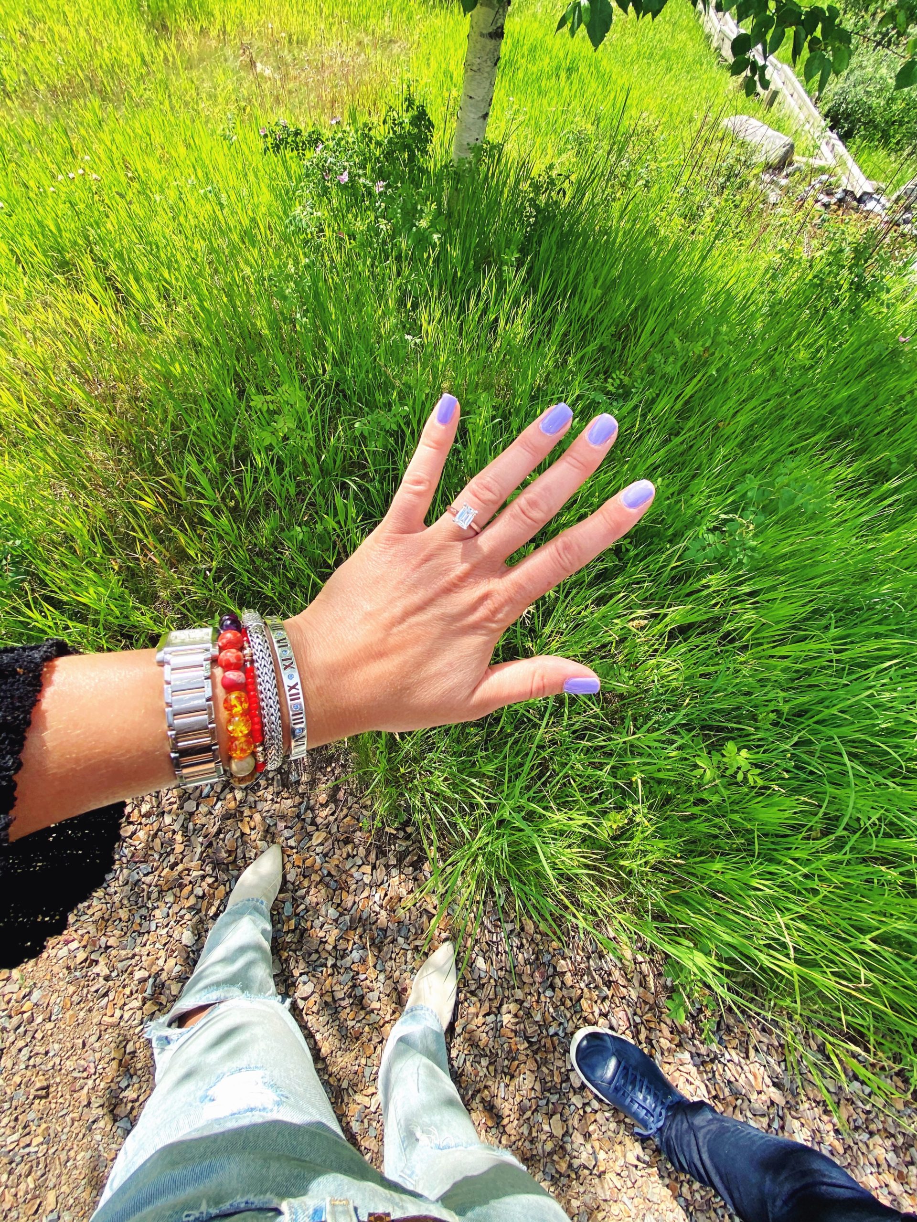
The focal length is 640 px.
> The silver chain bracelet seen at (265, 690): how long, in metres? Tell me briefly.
Somewhere around 0.06 meters.
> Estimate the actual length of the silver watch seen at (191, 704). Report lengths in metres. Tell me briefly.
around 0.06 meters
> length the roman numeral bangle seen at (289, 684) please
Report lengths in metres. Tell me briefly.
Around 0.06 meters long.
